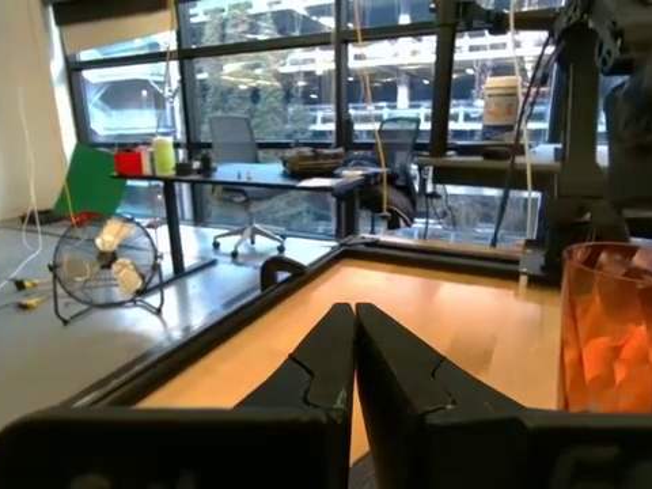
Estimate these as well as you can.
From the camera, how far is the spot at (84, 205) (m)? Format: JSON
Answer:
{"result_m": 3.662}
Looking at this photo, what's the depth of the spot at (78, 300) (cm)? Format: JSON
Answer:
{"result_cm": 264.2}
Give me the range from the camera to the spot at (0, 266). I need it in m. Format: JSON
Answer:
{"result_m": 3.396}
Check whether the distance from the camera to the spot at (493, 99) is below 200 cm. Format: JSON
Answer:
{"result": true}
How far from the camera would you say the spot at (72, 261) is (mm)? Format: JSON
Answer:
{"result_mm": 2619}
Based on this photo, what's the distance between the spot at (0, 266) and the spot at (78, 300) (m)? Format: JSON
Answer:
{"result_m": 1.317}
